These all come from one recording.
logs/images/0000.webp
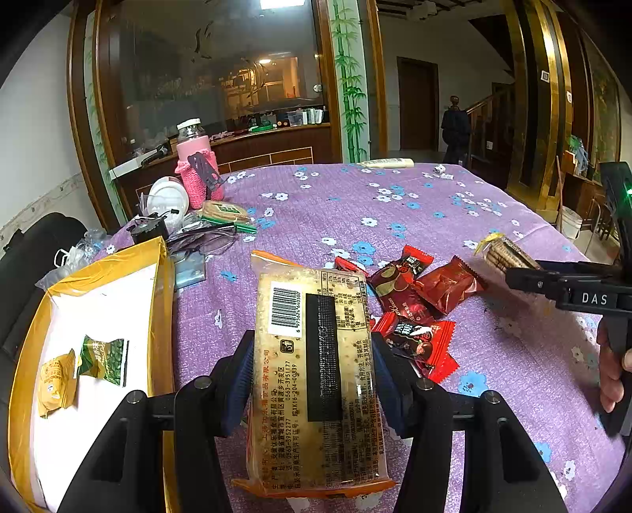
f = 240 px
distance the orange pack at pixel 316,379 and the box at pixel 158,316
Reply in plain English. The direct distance between the orange pack at pixel 316,379 and the box at pixel 158,316 works out to 14.8 centimeters.
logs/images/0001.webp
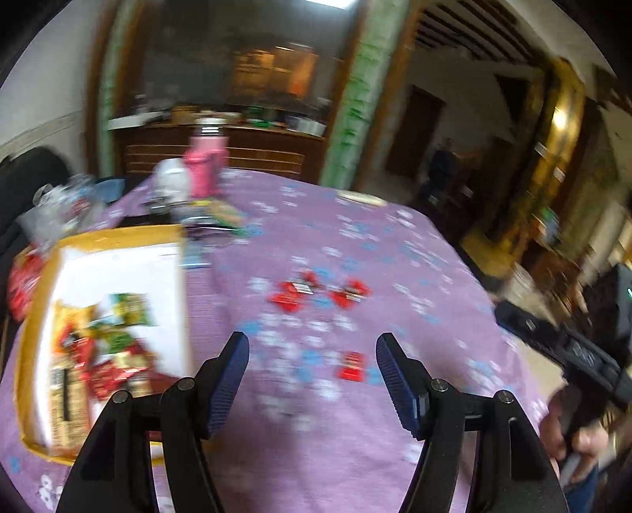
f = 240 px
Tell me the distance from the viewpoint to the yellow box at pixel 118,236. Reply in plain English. The distance from the camera to the yellow box at pixel 118,236 is 28.4 centimeters.
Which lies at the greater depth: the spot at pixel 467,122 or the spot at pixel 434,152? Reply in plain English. Between the spot at pixel 467,122 and the spot at pixel 434,152, the one lying at greater depth is the spot at pixel 467,122.
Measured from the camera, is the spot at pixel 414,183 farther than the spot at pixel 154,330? Yes.
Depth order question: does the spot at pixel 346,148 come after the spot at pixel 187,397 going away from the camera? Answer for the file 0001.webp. Yes.
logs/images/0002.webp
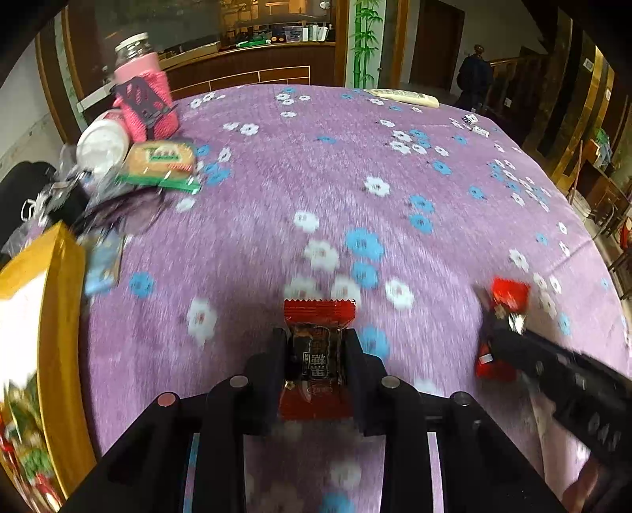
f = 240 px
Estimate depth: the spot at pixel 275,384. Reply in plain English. The spot at pixel 275,384 sits 8.0 centimeters from the camera.
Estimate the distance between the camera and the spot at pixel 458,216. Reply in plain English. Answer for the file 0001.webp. Along the camera's viewing axis, the spot at pixel 458,216 is 269.4 centimeters out.
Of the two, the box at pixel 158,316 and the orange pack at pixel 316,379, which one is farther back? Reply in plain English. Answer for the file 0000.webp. Of the box at pixel 158,316 and the orange pack at pixel 316,379, the one sitting further away is the box.
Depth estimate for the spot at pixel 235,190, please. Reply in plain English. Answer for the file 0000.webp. The camera is separated from the spot at pixel 235,190 by 49.4 centimeters.
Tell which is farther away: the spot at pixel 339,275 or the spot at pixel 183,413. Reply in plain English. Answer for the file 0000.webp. Of the pair the spot at pixel 339,275 and the spot at pixel 183,413, the one farther out is the spot at pixel 339,275.
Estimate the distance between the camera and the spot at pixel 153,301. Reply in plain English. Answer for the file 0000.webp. The spot at pixel 153,301 is at a depth of 16.7 centimeters.
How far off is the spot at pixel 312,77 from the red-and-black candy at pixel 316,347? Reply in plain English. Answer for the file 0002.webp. A straight line from the red-and-black candy at pixel 316,347 to the spot at pixel 312,77 would be 103.8 centimeters long.
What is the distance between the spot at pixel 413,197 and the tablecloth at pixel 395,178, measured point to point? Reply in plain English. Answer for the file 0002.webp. Going straight from the spot at pixel 413,197 to the tablecloth at pixel 395,178 covers 2.9 centimeters.
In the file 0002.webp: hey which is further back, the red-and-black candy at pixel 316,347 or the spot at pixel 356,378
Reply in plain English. In terms of distance to the camera, between the red-and-black candy at pixel 316,347 and the spot at pixel 356,378 the larger belongs to the red-and-black candy at pixel 316,347.
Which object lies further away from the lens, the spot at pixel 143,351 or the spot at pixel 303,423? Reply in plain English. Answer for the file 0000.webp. Checking the spot at pixel 143,351 against the spot at pixel 303,423, the farther from the camera turns out to be the spot at pixel 143,351.
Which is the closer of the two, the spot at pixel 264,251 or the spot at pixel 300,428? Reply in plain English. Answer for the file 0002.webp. Between the spot at pixel 300,428 and the spot at pixel 264,251, the nearer to the camera turns out to be the spot at pixel 300,428.
